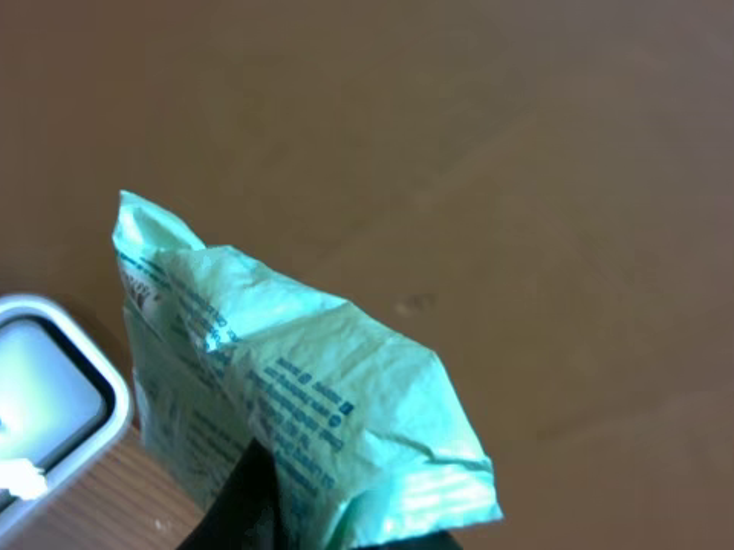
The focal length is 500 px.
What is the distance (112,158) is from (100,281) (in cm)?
8.4

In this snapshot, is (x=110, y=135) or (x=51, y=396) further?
(x=110, y=135)

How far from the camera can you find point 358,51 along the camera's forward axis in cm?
19.3

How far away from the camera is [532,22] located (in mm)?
172

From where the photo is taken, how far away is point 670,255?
19.6 centimetres

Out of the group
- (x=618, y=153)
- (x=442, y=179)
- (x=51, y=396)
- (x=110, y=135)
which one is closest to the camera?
(x=618, y=153)

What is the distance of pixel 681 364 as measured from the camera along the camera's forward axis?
217 millimetres

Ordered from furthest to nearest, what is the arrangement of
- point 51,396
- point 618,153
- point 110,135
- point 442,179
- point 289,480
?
point 110,135, point 51,396, point 442,179, point 618,153, point 289,480

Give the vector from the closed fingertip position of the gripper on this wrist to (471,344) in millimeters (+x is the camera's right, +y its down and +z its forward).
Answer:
(56, -1, 145)

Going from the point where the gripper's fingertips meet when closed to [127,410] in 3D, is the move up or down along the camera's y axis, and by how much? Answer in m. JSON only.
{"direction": "down", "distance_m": 0.035}

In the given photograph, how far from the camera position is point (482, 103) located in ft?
0.617

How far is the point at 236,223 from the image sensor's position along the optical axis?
9.76 inches

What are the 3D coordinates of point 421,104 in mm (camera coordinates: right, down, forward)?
(21, -67, 195)

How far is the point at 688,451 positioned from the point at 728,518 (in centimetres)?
4.6

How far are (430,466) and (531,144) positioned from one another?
152 mm

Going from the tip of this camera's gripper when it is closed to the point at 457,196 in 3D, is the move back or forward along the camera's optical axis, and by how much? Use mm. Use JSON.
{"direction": "forward", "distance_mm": 113}

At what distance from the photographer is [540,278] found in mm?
215

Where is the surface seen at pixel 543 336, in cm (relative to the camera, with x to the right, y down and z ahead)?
(7.9, 2.8, 22.8)

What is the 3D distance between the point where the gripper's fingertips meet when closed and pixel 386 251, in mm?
143

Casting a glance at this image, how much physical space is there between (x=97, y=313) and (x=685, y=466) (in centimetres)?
33.8

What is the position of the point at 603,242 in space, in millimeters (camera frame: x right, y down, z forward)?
(93, -13, 201)

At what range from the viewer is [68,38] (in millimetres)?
230

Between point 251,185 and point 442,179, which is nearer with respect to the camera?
point 442,179

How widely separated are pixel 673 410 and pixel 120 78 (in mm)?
299

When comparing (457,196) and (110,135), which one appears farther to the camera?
(110,135)

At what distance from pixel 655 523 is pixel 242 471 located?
10.64 inches

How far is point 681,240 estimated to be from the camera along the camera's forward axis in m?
0.192
